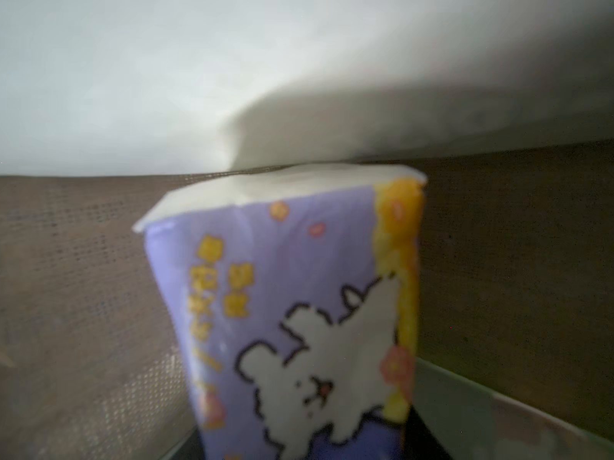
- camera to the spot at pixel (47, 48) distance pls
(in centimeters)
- Estimated at 4.1 cm.
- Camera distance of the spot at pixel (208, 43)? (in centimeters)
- That's 4.0 cm.
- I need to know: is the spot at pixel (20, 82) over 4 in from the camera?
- No.
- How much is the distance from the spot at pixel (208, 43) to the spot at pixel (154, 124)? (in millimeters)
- roughly 24 mm
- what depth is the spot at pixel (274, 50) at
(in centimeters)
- The camera is 4.1 cm from the spot at pixel (274, 50).
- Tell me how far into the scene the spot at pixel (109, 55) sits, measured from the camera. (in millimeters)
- It's about 41 mm away.
